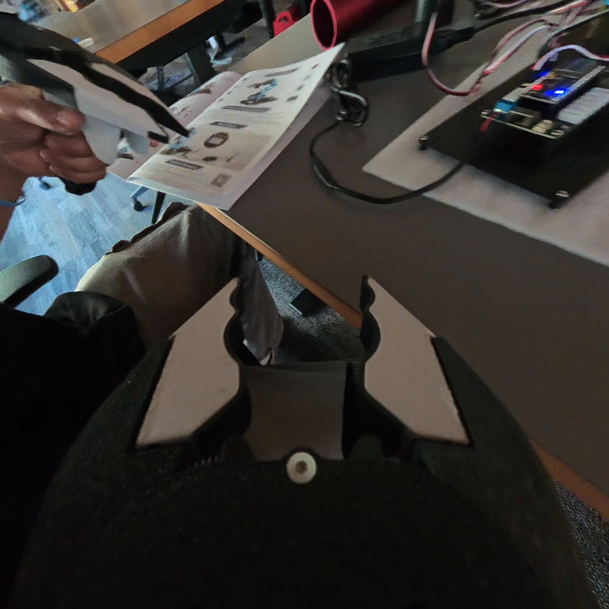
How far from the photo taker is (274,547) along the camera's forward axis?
0.136 ft

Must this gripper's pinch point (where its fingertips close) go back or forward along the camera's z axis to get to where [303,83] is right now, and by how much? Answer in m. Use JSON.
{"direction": "forward", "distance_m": 0.223}

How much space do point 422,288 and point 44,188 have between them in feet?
10.768

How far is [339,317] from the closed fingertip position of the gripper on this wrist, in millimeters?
833

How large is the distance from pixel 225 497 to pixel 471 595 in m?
0.041

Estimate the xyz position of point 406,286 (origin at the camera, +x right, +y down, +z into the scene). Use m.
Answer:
(0.074, -0.013, 0.185)

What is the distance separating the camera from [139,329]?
38.3cm

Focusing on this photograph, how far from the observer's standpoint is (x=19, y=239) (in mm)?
1891

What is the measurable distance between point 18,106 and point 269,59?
421 mm

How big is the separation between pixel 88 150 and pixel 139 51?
71.3 cm

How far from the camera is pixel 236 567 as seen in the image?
0.130 ft

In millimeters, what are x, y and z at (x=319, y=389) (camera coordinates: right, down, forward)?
(21, 117, 351)

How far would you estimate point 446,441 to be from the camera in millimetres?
60

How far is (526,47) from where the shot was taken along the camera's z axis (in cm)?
28.5

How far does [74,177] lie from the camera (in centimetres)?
27.3

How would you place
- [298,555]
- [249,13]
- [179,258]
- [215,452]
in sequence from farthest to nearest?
[249,13]
[179,258]
[215,452]
[298,555]

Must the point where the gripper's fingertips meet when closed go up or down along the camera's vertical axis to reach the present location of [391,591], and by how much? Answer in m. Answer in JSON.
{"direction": "down", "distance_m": 0.057}

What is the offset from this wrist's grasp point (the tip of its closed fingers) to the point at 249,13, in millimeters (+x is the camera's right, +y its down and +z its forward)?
(-199, -1042, 776)

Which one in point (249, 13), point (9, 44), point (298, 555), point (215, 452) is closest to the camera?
point (298, 555)

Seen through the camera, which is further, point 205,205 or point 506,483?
point 205,205

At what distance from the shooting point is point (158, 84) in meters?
2.722

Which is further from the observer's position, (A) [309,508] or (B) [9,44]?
(B) [9,44]

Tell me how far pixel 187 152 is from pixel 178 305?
23.7 centimetres

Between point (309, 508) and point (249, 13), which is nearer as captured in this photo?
point (309, 508)

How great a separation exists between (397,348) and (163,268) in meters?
0.489

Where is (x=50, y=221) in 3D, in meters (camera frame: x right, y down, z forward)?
(-1.906, -0.622, 1.916)

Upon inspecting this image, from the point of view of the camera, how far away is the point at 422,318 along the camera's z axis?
0.560ft
